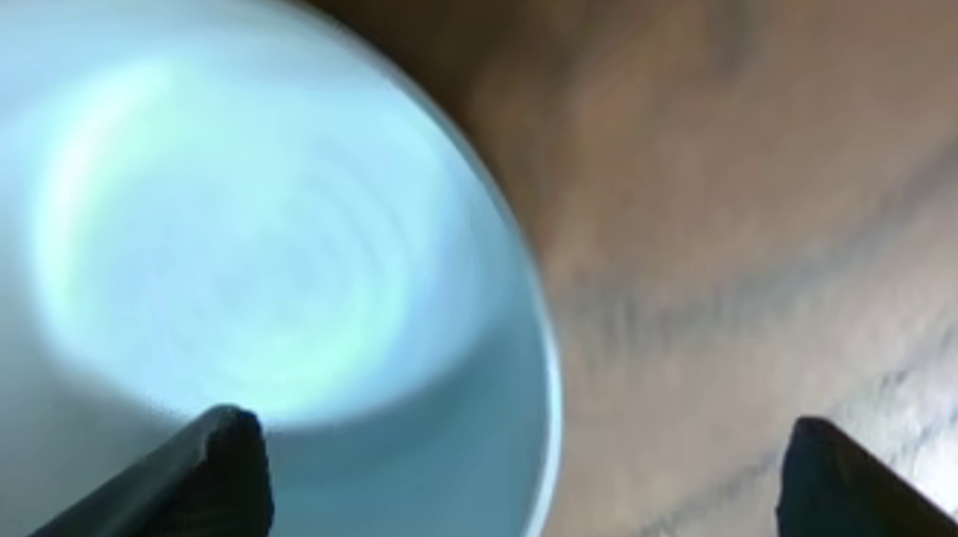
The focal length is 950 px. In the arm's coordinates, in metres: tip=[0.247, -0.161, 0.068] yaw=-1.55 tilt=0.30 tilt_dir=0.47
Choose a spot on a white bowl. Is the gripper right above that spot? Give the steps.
White bowl: at (141, 211)
Spot straight below the gripper: (571, 269)
Gap right in the picture ~ -0.083 m
Gap up in the picture ~ 0.008 m
Picture right, in the arm's axes = (cos(yaw), sin(yaw)) = (cos(-1.55), sin(-1.55)) = (0.021, -1.000)
Picture up, in the arm's axes = (-sin(yaw), cos(yaw)) = (1.000, 0.021)
Move = gap right * picture right + gap up * picture up = -0.083 * (0.021, -1.000) + 0.008 * (1.000, 0.021) = (0.006, 0.083) m
Goal = tip + move = (0.247, -0.161) + (0.006, 0.083) = (0.253, -0.078) m
Distance to move = sqrt(0.006**2 + 0.083**2) = 0.083 m
Lined up (within 0.02 m)? 0.083 >= 0.02, so no
